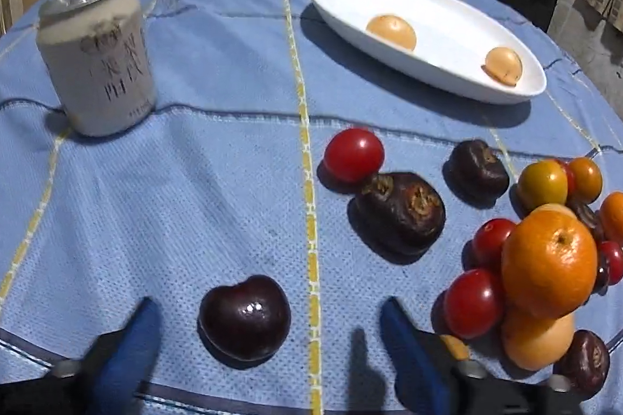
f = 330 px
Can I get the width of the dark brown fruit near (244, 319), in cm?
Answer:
About 3.3 cm.
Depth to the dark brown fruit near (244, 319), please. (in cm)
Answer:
About 11.0 cm.
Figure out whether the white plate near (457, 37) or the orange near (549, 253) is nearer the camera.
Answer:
The orange.
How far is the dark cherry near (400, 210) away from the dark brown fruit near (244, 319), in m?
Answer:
About 0.084 m.
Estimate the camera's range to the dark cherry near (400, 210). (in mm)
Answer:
About 141 mm.
